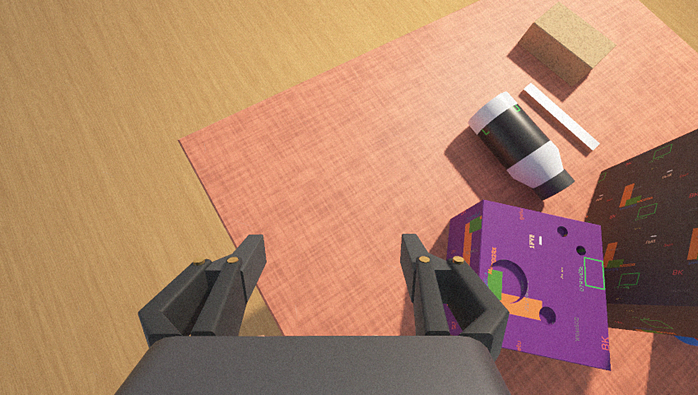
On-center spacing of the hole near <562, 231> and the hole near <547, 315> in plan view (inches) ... 2.4
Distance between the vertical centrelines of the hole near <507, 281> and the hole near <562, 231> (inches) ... 2.3
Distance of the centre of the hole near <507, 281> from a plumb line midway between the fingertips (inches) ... 4.6
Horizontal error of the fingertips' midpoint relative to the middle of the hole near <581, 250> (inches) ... 6.9
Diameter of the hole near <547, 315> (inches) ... 0.5
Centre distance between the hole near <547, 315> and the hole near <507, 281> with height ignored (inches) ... 1.3
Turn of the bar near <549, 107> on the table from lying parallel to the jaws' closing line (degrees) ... 50
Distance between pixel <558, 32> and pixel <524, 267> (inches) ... 10.6
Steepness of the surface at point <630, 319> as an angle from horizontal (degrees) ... 90
